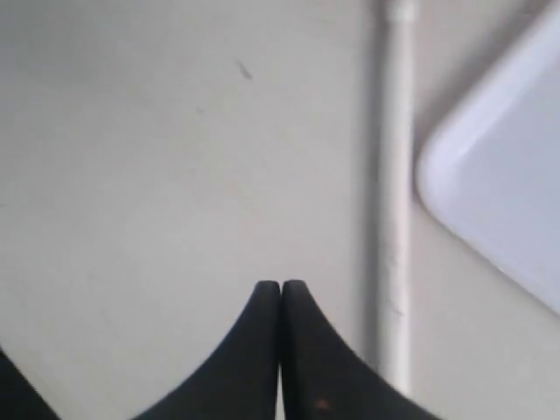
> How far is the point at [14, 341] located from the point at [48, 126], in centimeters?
The direct distance between the point at [14, 341] and the point at [48, 126] works out to 13.8cm.
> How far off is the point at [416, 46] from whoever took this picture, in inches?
In this image, the depth of the point at [416, 46] is roughly 8.4in.
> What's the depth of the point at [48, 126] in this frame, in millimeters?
The point at [48, 126] lies at roughly 271mm from the camera.
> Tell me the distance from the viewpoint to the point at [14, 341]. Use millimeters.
The estimated depth of the point at [14, 341] from the camera is 276mm.
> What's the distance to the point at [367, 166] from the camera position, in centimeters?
The range from the camera to the point at [367, 166] is 21.7cm.
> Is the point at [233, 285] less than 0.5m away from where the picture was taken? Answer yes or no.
yes
